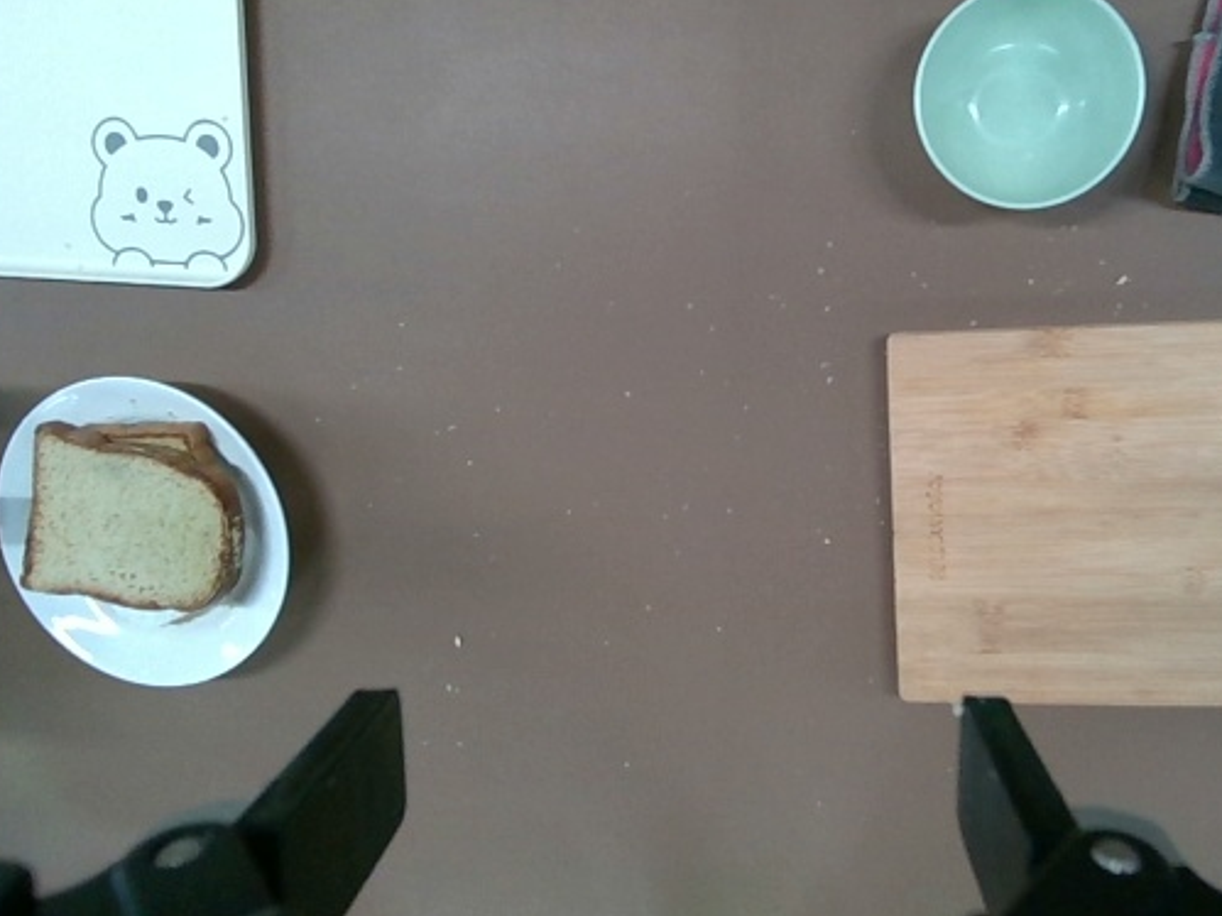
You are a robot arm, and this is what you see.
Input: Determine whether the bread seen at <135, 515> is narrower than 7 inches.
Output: yes
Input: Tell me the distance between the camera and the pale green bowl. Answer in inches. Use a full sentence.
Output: The distance between the lens and the pale green bowl is 21.0 inches.
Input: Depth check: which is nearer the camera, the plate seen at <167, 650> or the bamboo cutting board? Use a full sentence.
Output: Between the plate seen at <167, 650> and the bamboo cutting board, the one more in the foreground is the bamboo cutting board.
